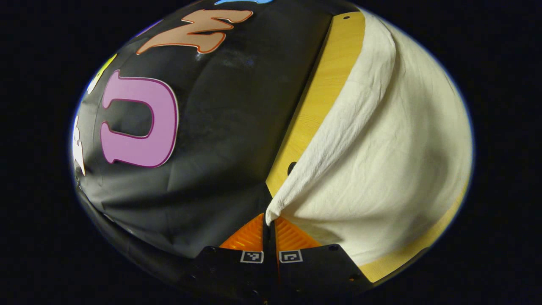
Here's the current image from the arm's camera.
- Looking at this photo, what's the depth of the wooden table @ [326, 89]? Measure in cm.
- 31.0 cm
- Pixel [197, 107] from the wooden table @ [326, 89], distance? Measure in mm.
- 339 mm
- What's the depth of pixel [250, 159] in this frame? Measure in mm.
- 404 mm
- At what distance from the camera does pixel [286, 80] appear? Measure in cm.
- 33.9 cm
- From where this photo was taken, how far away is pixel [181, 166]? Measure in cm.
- 30.9 cm
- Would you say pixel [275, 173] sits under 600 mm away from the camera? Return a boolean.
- true
